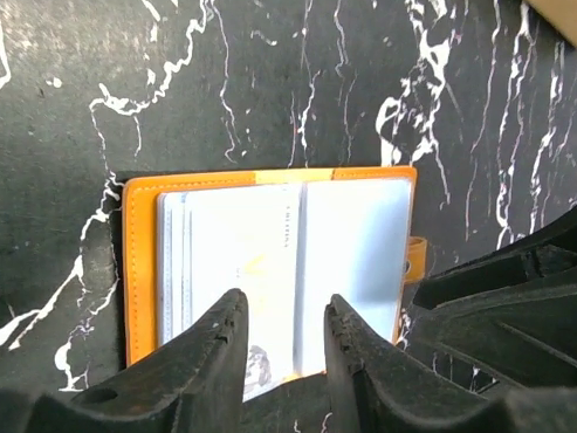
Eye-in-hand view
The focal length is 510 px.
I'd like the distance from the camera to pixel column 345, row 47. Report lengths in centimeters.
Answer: 23.6
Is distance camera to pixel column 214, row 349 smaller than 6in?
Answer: Yes.
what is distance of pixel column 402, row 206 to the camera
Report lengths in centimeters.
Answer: 25.6
